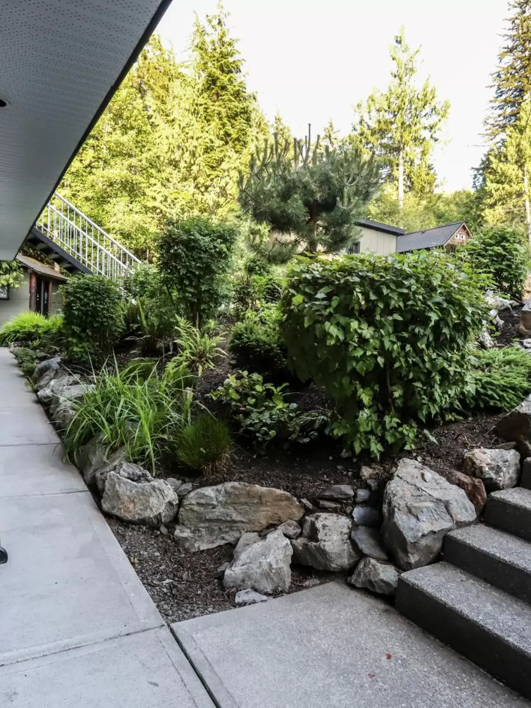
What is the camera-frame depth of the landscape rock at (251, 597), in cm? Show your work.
Edges: (234, 603), (267, 596)
Physical span across the view: about 16.4 cm
Apparent span = sqrt((267 - 234)^2 + (603 - 596)^2) = 34 px
Focal length: about 500 px
Depth = focal length * physical span / apparent span = 500 * 16.4 / 34 = 241.2 cm
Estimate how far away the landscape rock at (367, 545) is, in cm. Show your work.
Edges: (353, 528), (388, 559)
Physical span across the view: about 24.6 cm
Apparent span = sqrt((388 - 353)^2 + (559 - 528)^2) = 47 px
Depth = focal length * physical span / apparent span = 500 * 24.6 / 47 = 261.7 cm
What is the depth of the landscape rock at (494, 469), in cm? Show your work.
Edges: (461, 469), (520, 469)
Physical span across the view: about 32.4 cm
Apparent span = 520 - 461 = 59 px
Depth = focal length * physical span / apparent span = 500 * 32.4 / 59 = 274.6 cm
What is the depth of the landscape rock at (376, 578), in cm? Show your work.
Edges: (353, 570), (397, 585)
Physical span across the view: about 22.9 cm
Apparent span = sqrt((397 - 353)^2 + (585 - 570)^2) = 46 px
Depth = focal length * physical span / apparent span = 500 * 22.9 / 46 = 248.9 cm
